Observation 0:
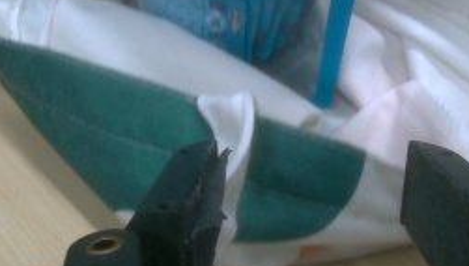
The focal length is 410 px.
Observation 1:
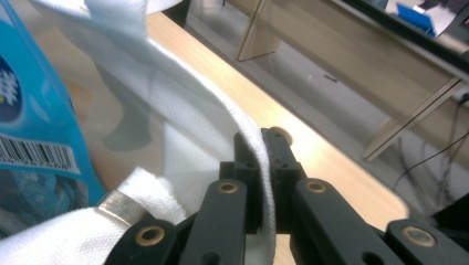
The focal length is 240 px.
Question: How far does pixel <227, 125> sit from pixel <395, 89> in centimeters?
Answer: ~153.8 centimeters

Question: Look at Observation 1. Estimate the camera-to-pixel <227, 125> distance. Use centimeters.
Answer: Roughly 11.8 centimeters.

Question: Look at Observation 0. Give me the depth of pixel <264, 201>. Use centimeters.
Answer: 14.9 centimeters or so.

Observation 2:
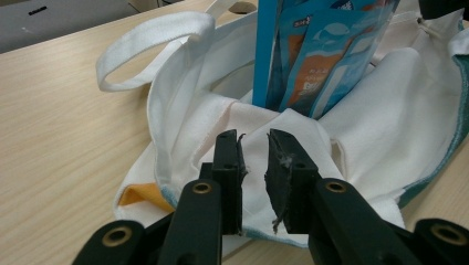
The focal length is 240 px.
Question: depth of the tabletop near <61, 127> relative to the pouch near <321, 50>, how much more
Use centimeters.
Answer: Looks like 8.5 centimeters.

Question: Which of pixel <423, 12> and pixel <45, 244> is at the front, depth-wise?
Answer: Pixel <45, 244> is in front.

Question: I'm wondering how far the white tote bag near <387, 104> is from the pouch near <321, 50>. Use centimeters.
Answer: 7.8 centimeters

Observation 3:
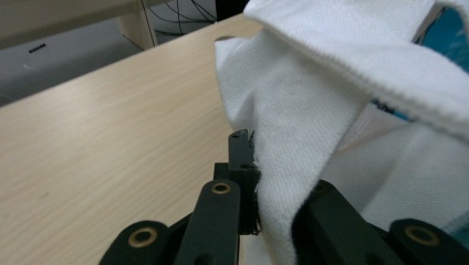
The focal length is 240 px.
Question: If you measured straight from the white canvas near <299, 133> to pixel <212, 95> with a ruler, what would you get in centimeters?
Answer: Just about 30.1 centimeters.

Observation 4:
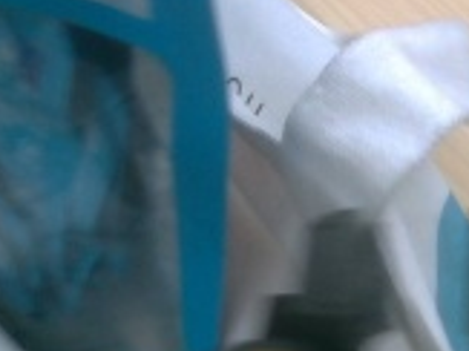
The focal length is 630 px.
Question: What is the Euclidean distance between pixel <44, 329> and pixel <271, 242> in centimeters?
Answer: Looks like 8.0 centimeters.

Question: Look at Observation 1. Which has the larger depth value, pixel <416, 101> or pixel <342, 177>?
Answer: Pixel <416, 101> lies farther out.

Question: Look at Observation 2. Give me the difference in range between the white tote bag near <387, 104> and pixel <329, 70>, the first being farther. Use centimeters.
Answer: About 2.3 centimeters further away.

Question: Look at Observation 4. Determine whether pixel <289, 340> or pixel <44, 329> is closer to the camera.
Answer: Pixel <289, 340>.

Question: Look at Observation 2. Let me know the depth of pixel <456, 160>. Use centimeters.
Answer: Somewhere near 21.1 centimeters.

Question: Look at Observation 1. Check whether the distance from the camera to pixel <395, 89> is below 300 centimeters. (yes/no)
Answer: Yes.

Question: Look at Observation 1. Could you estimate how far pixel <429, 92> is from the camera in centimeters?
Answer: It's about 124.9 centimeters away.

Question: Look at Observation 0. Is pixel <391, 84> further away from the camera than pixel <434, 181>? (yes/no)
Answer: Yes.

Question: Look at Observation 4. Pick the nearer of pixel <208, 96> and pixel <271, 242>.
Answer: Pixel <208, 96> is nearer.

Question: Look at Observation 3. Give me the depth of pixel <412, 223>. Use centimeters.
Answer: Somewhere near 5.9 centimeters.

